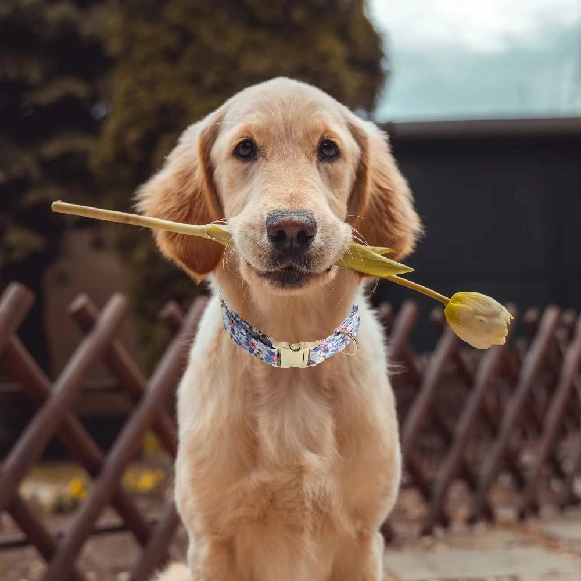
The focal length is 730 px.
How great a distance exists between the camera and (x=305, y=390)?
2.13m

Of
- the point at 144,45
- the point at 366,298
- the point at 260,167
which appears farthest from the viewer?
the point at 144,45

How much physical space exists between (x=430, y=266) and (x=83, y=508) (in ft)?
19.1

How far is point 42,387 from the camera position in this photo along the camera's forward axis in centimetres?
329

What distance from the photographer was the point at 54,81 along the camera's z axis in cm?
793

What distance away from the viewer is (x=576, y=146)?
8.58 metres

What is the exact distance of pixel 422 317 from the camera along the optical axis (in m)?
8.41

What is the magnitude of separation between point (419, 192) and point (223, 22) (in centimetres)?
332

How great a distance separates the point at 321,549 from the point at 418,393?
2612 mm

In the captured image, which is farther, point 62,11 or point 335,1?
point 62,11

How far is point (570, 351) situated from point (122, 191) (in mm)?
3893

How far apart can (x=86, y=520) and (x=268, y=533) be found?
1.65m

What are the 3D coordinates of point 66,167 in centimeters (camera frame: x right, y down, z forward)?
(-244, -134, 794)

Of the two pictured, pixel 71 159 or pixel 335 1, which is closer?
pixel 335 1

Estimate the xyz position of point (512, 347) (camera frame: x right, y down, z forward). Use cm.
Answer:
(188, 48, 617)

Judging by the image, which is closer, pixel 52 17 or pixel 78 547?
pixel 78 547

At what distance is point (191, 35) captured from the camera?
6.08 metres

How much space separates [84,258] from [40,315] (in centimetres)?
113

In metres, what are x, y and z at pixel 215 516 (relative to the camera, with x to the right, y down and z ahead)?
(-0.21, 0.64, 2.05)

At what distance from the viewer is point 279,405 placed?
6.90ft

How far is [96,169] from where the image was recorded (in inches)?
248

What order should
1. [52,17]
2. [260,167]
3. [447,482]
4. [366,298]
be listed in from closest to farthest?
1. [260,167]
2. [366,298]
3. [447,482]
4. [52,17]

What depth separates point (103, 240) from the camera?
29.0ft
